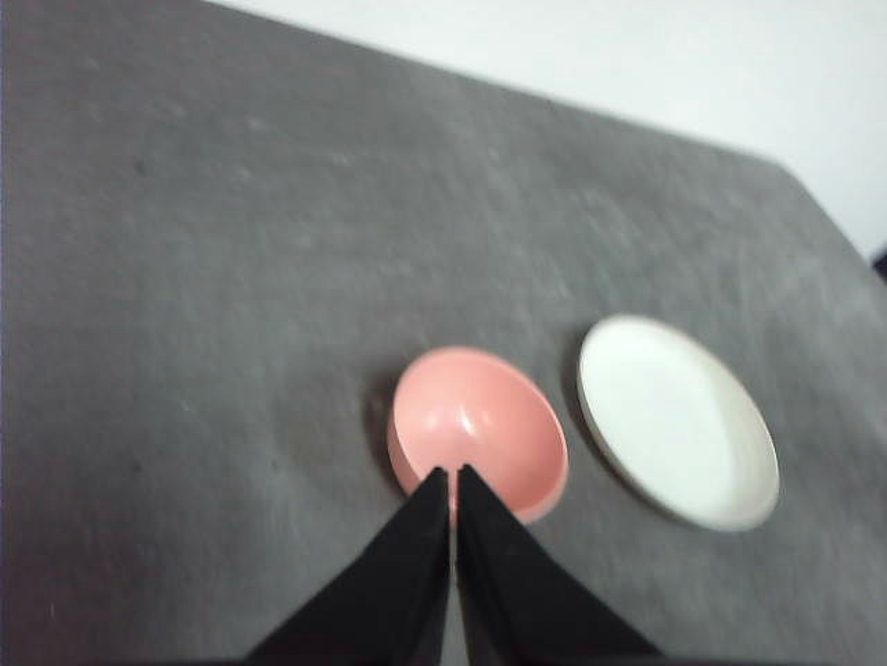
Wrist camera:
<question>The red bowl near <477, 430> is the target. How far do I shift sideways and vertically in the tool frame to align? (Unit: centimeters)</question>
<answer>1.6 right and 14.9 down</answer>
